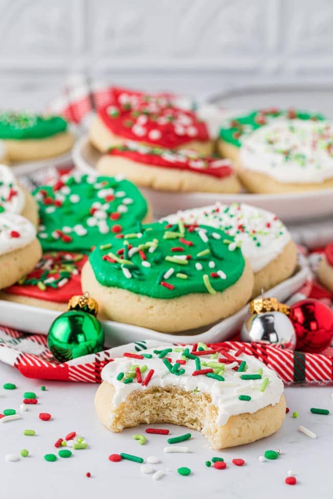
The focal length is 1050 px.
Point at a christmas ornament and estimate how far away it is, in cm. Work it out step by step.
Pixel: (76, 330)
Edge pixels: (61, 361), (92, 298)
Apparent span = √((92 − 61)² + (361 − 298)²) = 70 px
Physical span ≈ 3.1 cm
Depth = focal length × physical span / apparent span = 1050 × 3.1 / 70 = 46.5 cm
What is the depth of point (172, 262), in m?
0.480
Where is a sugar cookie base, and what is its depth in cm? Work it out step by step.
Pixel: (187, 415)
Edge pixels: (95, 403), (279, 426)
Apparent span = √((279 − 95)² + (426 − 403)²) = 185 px
Physical span ≈ 7.5 cm
Depth = focal length × physical span / apparent span = 1050 × 7.5 / 185 = 42.6 cm
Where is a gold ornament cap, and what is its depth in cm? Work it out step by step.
Pixel: (83, 304)
Edge pixels: (69, 300), (98, 307)
Apparent span = √((98 − 69)² + (307 − 300)²) = 30 px
Physical span ≈ 1.3 cm
Depth = focal length × physical span / apparent span = 1050 × 1.3 / 30 = 45.5 cm
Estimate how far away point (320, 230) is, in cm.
61.8
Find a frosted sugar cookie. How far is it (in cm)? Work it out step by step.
Pixel: (193, 392)
Edge pixels: (101, 385), (284, 402)
Apparent span = √((284 − 101)² + (402 − 385)²) = 184 px
Physical span ≈ 7.5 cm
Depth = focal length × physical span / apparent span = 1050 × 7.5 / 184 = 42.8 cm
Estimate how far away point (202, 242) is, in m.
0.498
